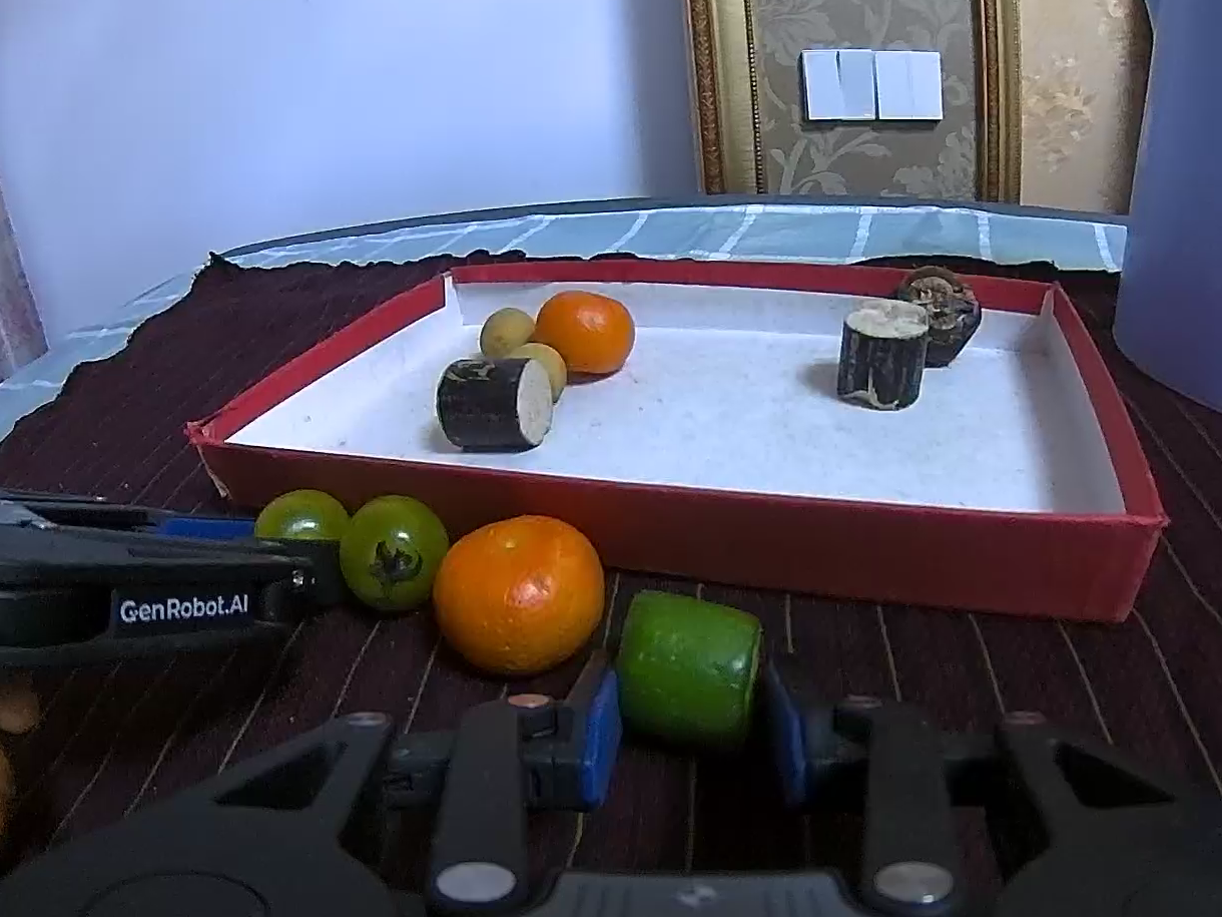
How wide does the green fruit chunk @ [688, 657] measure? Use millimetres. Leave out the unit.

26

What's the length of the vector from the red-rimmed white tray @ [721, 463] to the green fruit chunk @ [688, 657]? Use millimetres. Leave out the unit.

127

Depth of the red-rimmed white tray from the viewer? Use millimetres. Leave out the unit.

255

